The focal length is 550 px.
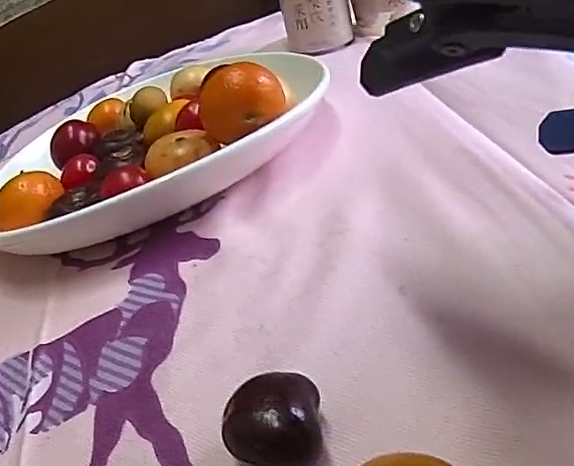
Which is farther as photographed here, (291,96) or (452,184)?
(291,96)

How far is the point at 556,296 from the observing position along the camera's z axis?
174mm

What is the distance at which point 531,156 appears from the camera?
257 millimetres

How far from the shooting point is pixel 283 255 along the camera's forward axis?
9.44 inches

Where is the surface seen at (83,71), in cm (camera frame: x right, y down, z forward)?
(-47.3, -38.7, 115.8)

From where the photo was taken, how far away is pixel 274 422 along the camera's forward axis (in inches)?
5.51

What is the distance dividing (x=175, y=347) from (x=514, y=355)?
0.418ft

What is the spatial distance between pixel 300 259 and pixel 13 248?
162 millimetres

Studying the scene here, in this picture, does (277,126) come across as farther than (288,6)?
No

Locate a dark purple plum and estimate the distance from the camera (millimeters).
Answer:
(271, 420), 140 millimeters

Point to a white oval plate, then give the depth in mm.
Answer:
[273,135], 278 mm

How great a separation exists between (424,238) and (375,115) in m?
0.145

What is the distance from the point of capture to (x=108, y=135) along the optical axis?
37.2cm

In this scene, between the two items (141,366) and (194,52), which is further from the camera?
(194,52)

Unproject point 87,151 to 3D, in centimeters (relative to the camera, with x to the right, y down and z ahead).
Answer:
(-14.3, -6.3, 37.0)

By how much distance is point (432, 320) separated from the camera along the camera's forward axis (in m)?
0.183

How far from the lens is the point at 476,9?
0.358 feet

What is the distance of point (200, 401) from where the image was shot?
183mm

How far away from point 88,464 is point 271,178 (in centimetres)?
18.2
